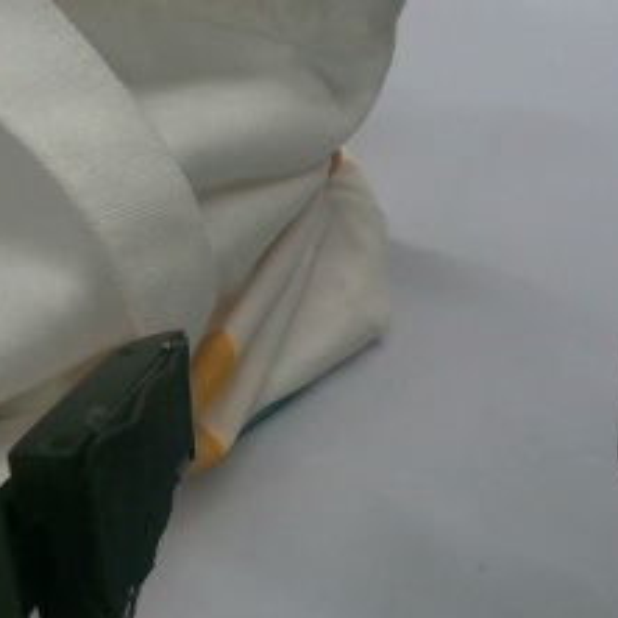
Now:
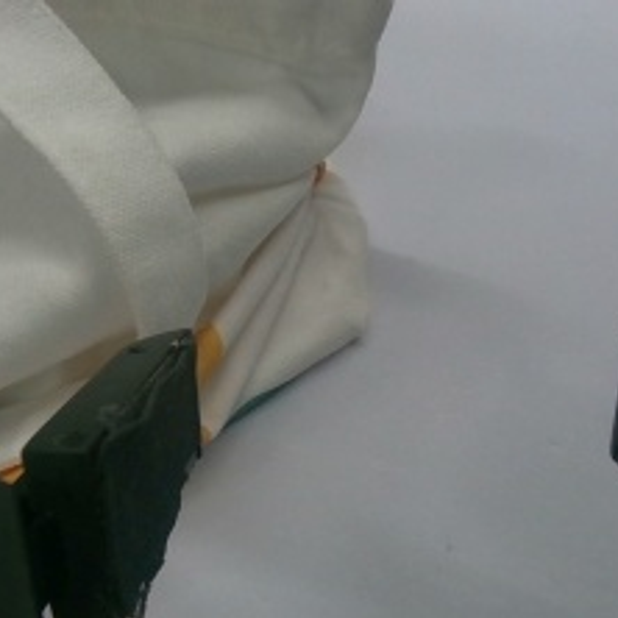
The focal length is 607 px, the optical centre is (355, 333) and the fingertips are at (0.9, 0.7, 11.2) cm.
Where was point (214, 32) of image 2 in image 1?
[219, 9]
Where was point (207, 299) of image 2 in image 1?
[216, 302]
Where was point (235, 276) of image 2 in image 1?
[246, 277]
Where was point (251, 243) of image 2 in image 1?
[263, 241]
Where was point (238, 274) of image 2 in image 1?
[249, 274]
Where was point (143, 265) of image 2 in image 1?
[144, 271]
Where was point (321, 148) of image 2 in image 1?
[336, 136]
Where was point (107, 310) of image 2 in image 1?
[106, 319]
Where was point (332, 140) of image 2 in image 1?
[348, 126]
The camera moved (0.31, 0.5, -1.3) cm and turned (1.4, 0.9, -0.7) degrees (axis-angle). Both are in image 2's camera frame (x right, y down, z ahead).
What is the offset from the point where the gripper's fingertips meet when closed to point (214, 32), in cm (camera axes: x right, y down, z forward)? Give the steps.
In image 1: (219, 9)
Lens distortion: small
Without the rotation = (219, 9) rotated by (-1.4, -0.9, 0.7) degrees = (215, 25)
Parallax in y = 25 - 32 = -7 px, too small to triangulate
Estimated depth: about 16.4 cm
Right of the camera = (x - centre x) * depth / focal length = (214 - 355) * 16.4 / 607 = -3.8 cm
Down from the camera = (y - centre y) * depth / focal length = (32 - 333) * 16.4 / 607 = -8.1 cm
From the fingertips = (right, down, depth) - fingertips = (-3.8, -8.1, 16.4) - (0.9, 0.7, 11.2) = (-4.7, -8.8, 5.2) cm
Between the fingers? no
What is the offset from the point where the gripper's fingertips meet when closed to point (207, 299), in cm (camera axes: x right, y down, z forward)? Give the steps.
In image 1: (216, 302)
Lens distortion: small, but the shift is too small to rely on once the turn is undone
Estimated depth: about 16.2 cm
Right of the camera = (x - centre x) * depth / focal length = (207 - 355) * 16.2 / 607 = -3.9 cm
Down from the camera = (y - centre y) * depth / focal length = (299 - 333) * 16.2 / 607 = -0.9 cm
From the fingertips = (right, down, depth) - fingertips = (-3.9, -0.9, 16.2) - (0.9, 0.7, 11.2) = (-4.8, -1.6, 5.0) cm
Between the fingers? no
